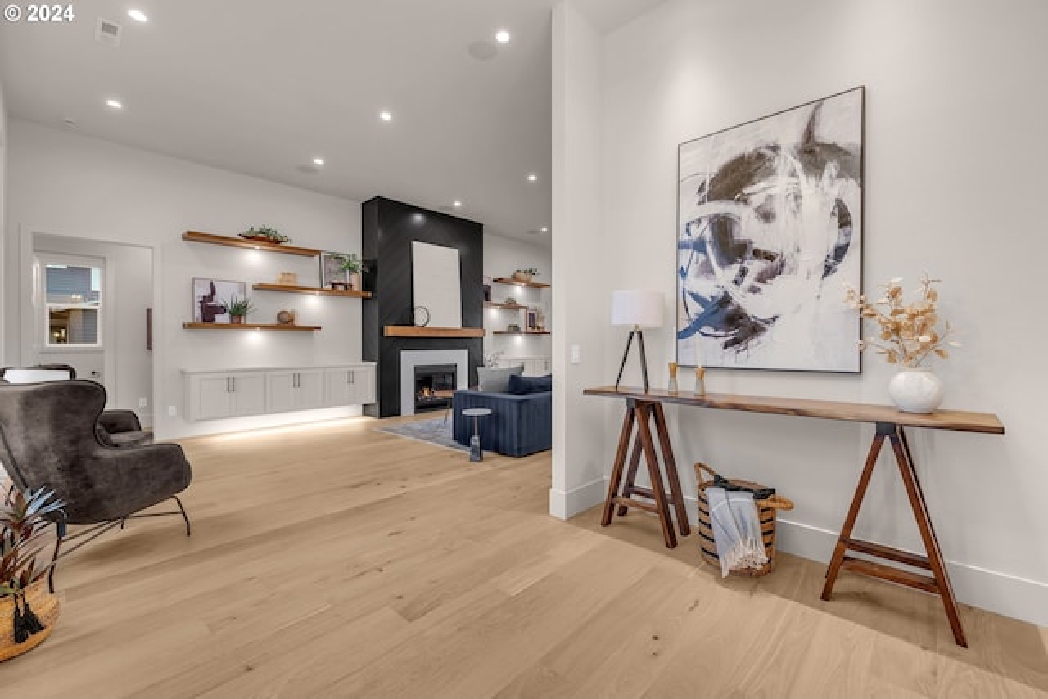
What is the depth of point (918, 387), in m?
1.90
